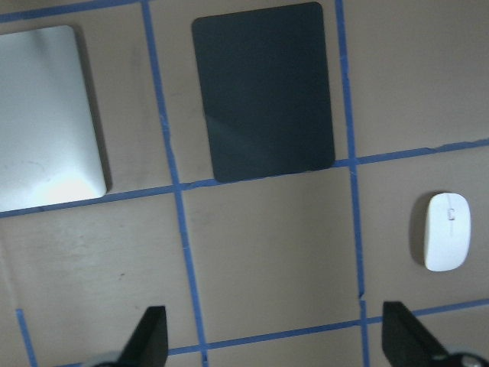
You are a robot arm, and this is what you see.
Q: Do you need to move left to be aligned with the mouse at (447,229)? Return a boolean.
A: False
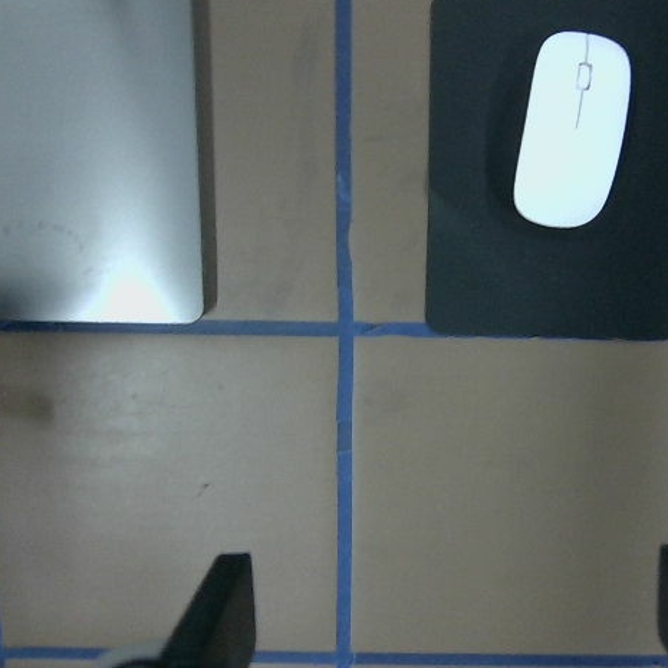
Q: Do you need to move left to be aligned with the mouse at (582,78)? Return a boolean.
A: False
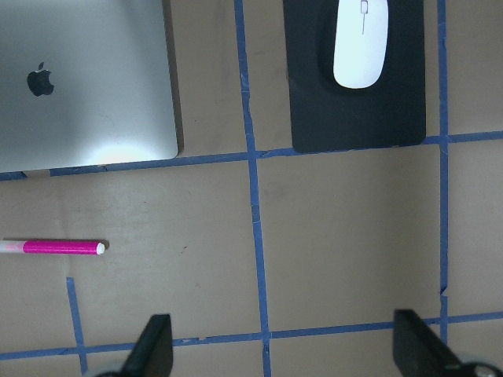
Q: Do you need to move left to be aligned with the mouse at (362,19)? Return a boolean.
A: False
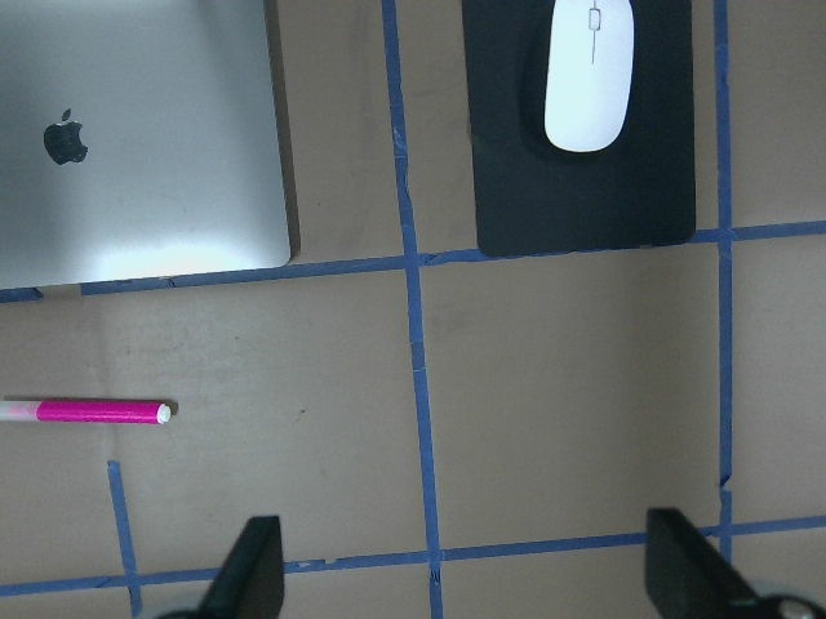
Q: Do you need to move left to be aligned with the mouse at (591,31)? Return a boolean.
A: False
